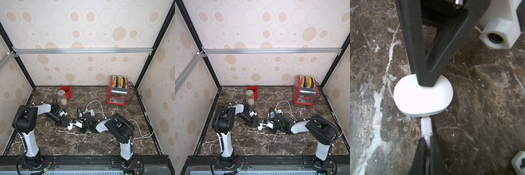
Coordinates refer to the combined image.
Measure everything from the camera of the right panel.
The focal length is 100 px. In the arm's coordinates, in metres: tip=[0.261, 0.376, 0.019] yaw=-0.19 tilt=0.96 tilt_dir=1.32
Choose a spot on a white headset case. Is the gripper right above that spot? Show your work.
White headset case: pixel (423, 97)
Going straight down, the gripper lands at: (428, 142)
Error right in the image ≈ -0.007 m
Error up in the image ≈ 0.035 m
Image right, in the arm's axes = (cos(yaw), sin(yaw)) = (cos(-0.19), sin(-0.19)) = (0.982, -0.189)
Image up, in the arm's axes = (-sin(yaw), cos(yaw)) = (0.189, 0.982)
Move = error right × image right + error up × image up = -0.007 × (0.982, -0.189) + 0.035 × (0.189, 0.982) = (0.000, 0.036) m
Target = tip + move = (0.261, 0.376) + (0.000, 0.036) = (0.261, 0.412) m
Distance to move = √(0.000² + 0.036²) = 0.036 m
Lined up (within 0.02 m)? 0.036 ≥ 0.02, so no
